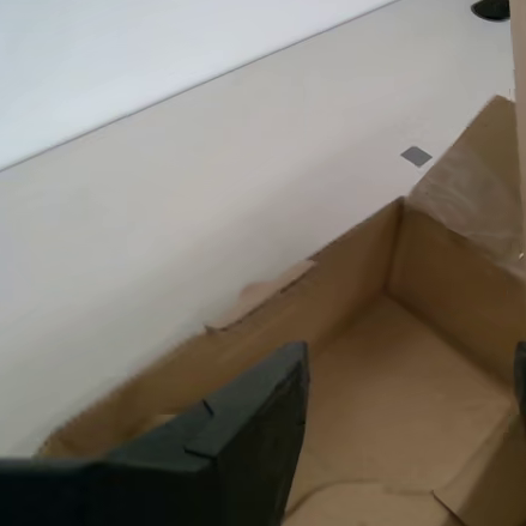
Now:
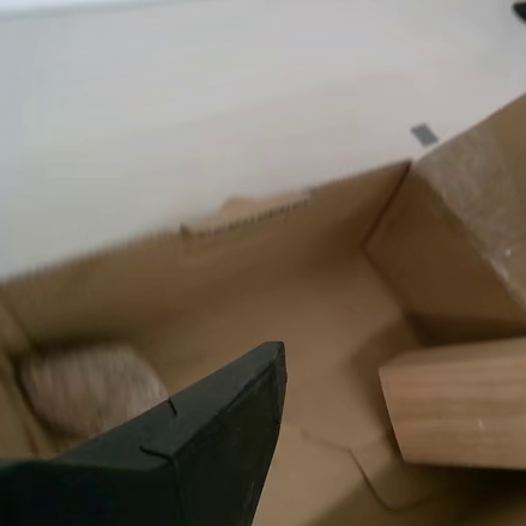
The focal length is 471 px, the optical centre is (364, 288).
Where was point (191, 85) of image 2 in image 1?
[190, 190]
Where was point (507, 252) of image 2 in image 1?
[520, 254]
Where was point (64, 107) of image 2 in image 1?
[87, 246]
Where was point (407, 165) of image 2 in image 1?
[401, 203]
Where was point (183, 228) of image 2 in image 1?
[208, 327]
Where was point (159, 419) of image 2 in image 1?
on the gripper
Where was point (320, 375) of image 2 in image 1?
[380, 425]
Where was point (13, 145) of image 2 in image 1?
[53, 294]
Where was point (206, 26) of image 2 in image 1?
[191, 133]
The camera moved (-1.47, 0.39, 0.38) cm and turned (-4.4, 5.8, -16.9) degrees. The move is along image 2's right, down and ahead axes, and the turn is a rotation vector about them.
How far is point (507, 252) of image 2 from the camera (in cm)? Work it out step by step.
In image 1: (520, 254)
Lens distortion: small
Corrected for the turn = (520, 254) rotated by (4.4, -5.8, 16.9) degrees = (478, 258)
Disparity in x = 478 - 507 = -29 px
Pixels from centre = 478 - 364 = 114 px
Depth = (focal length × move right - pixels from centre × move ahead) / disparity = (471 × (-1.47) - 114 × 0.38) / (-29) = (-692.37 - 43.32) / (-29) = -735.69 / (-29) = 25.4 cm
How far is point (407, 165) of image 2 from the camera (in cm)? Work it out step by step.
In image 1: (401, 203)
Lens distortion: small
Corrected for the turn = (401, 203) rotated by (4.4, -5.8, 16.9) degrees = (383, 174)
Disparity in x = 383 - 407 = -24 px
Pixels from centre = 383 - 364 = 19 px
Depth = (focal length × move right - pixels from centre × move ahead) / disparity = (471 × (-1.47) - 19 × 0.38) / (-24) = (-692.37 - 7.22) / (-24) = -699.59 / (-24) = 29.1 cm
